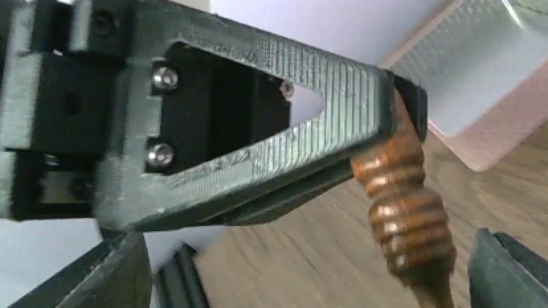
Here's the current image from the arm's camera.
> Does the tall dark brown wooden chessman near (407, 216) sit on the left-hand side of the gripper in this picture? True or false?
false
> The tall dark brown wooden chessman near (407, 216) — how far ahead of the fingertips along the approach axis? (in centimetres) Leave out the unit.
1.5
